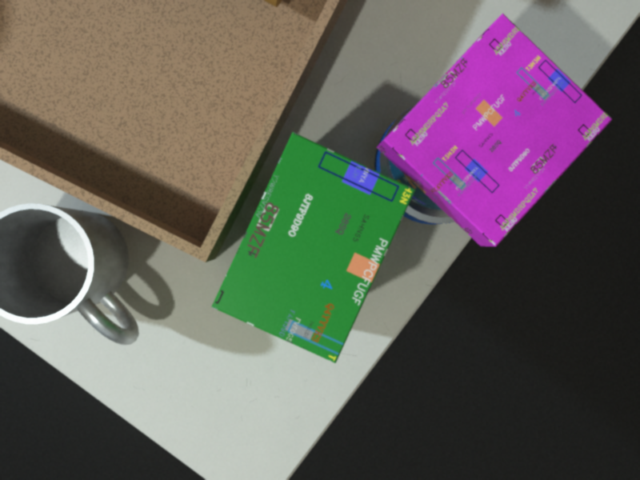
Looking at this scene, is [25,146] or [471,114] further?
[25,146]

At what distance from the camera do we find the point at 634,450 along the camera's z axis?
1.204m

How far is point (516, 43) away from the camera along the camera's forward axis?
0.353 meters

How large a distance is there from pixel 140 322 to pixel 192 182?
106mm

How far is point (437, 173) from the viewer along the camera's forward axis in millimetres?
350

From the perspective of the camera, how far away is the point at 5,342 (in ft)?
3.740

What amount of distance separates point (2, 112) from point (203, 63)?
0.473ft

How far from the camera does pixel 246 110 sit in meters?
0.513

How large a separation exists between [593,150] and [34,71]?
957 mm

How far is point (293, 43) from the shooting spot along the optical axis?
0.516 metres

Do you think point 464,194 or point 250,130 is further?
point 250,130

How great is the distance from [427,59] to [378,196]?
0.711 ft

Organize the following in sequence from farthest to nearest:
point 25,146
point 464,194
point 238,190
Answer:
point 25,146 → point 238,190 → point 464,194

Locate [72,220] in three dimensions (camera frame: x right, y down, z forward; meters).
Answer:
(-0.142, -0.011, 0.411)

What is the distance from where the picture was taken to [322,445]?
46.13 inches

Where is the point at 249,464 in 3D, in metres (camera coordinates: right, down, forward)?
(-0.051, 0.162, 0.517)

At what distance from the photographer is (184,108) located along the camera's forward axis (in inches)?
20.11
